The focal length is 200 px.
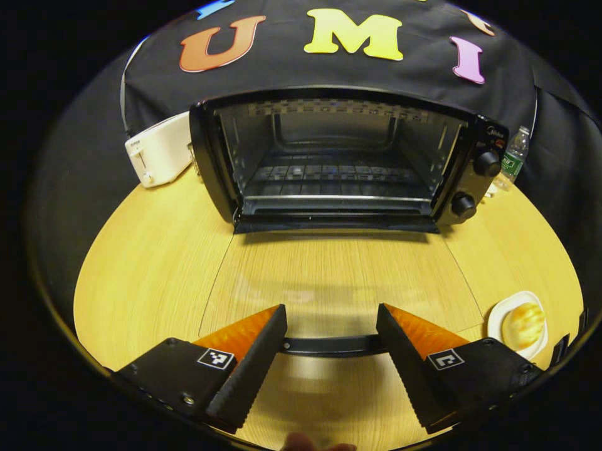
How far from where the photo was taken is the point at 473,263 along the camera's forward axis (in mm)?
177

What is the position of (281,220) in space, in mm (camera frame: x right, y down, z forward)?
(-22, -6, 223)

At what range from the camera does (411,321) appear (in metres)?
0.099

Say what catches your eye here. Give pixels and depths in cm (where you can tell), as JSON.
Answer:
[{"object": "door handle", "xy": [332, 346], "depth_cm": 12.0}, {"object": "black electric oven", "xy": [338, 156]}, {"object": "white plate", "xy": [498, 316]}, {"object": "water bottle", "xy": [514, 156]}, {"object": "bread bun", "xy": [523, 324]}, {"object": "white toaster", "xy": [159, 150]}]

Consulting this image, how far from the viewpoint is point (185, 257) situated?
9.02 inches

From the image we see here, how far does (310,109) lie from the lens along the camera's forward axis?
14.5 centimetres

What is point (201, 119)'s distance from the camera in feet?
0.451

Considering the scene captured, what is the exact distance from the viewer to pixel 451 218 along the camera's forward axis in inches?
7.74

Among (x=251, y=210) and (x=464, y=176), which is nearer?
(x=464, y=176)

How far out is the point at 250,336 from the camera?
100 mm

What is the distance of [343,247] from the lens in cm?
22.0

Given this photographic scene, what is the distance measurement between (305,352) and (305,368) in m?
0.033

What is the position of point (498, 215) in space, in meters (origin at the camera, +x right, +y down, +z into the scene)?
(0.351, -0.024, 0.230)

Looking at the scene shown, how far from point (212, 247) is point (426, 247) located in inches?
10.52

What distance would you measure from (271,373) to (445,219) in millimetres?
267

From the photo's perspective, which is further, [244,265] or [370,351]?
[244,265]

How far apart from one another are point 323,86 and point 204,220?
25.3 cm

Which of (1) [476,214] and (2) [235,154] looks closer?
(2) [235,154]
